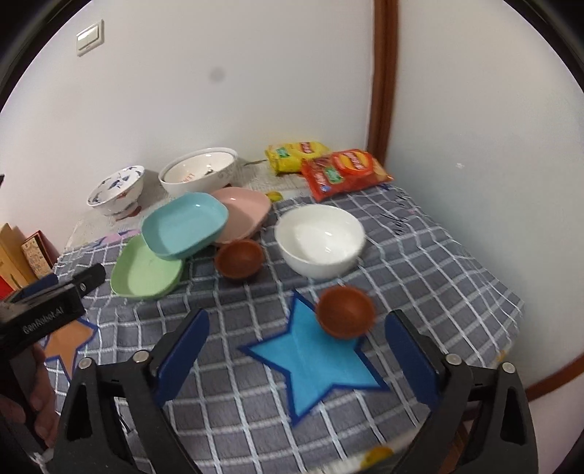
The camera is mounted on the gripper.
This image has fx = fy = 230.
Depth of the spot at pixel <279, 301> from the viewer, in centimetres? 29.3 cm
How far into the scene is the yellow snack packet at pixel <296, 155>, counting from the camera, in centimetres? 52.2 cm
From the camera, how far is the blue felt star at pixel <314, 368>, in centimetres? 22.7 cm
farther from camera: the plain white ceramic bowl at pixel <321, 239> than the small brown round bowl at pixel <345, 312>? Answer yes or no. yes
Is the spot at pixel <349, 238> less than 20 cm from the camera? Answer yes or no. no
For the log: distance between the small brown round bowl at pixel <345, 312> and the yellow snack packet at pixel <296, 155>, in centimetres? 40.3 cm
